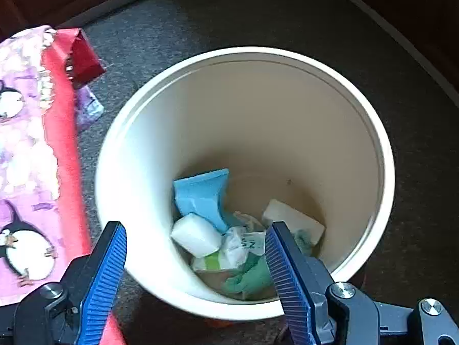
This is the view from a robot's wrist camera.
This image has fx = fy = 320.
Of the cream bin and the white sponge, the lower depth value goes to the cream bin.
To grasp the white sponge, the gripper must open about 7.1 centimeters.
